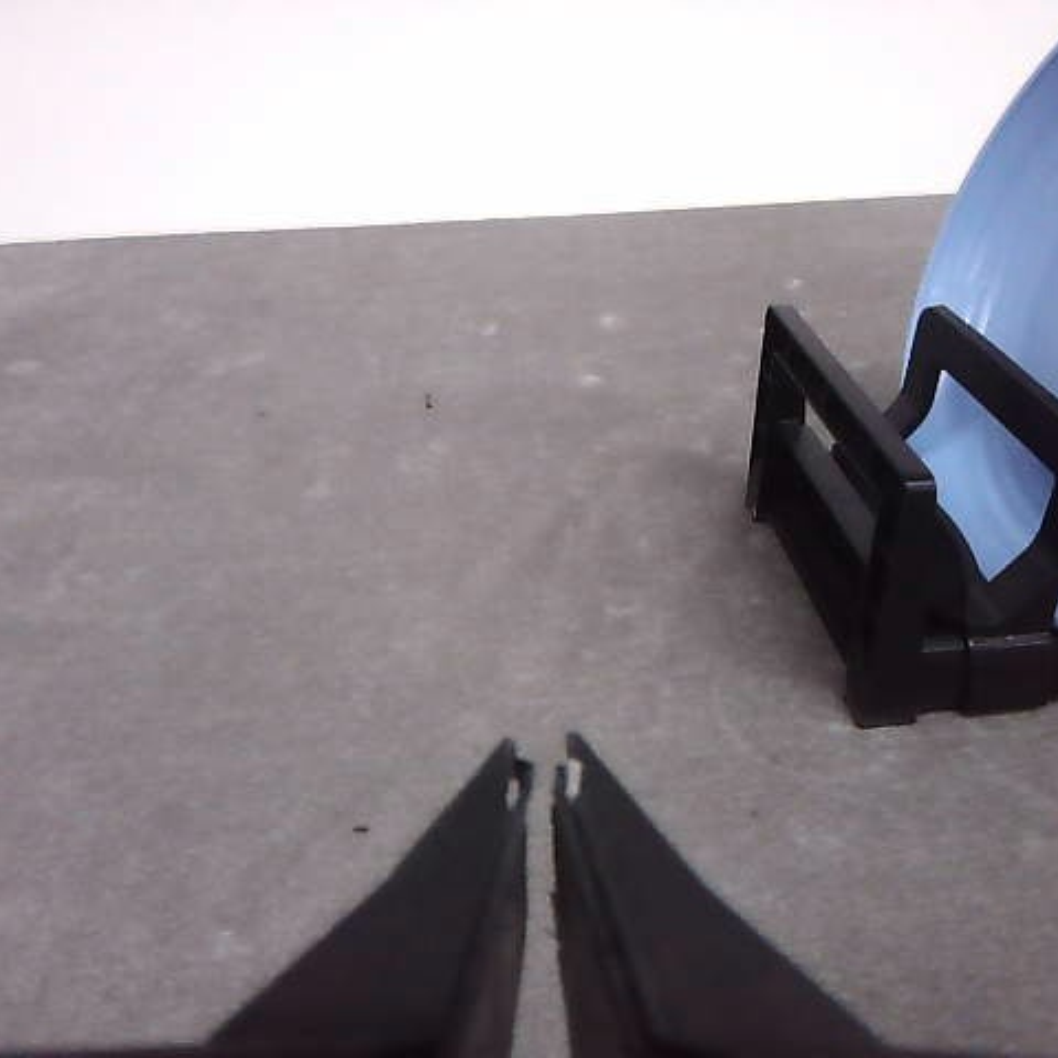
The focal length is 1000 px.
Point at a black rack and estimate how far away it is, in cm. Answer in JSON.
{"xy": [935, 638], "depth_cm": 27.8}
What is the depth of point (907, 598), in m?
0.26
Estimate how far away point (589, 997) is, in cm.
8.6
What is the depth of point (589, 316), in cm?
54.0
